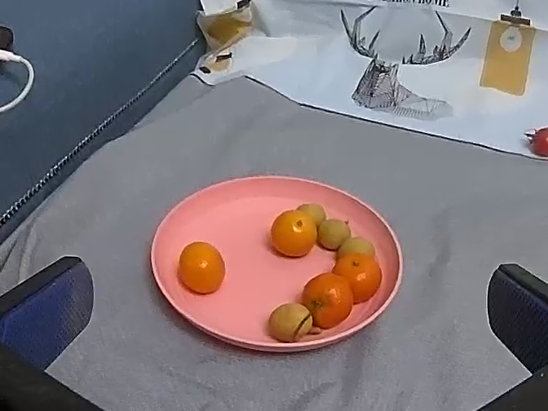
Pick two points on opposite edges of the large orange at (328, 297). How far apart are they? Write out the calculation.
Physical size ≈ 3.8 cm
Opposite edges: (316, 276), (342, 321)
Apparent size = √((342 - 316)² + (321 - 276)²) = 52 px
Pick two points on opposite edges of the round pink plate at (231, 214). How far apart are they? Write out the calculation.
Physical size ≈ 19.8 cm
Opposite edges: (151, 259), (401, 268)
Apparent size = √((401 - 151)² + (268 - 259)²) = 250 px
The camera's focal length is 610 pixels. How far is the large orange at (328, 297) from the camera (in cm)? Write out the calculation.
Distance = focal length · physical size / apparent size = 610 · 3.8 / 52 = 44.6 cm
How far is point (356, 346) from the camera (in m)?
0.423
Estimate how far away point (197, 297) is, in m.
0.456
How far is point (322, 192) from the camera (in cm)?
55.6
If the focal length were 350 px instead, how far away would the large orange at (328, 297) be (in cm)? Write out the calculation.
Distance = focal length · physical size / apparent size = 350 · 3.8 / 52 = 25.6 cm
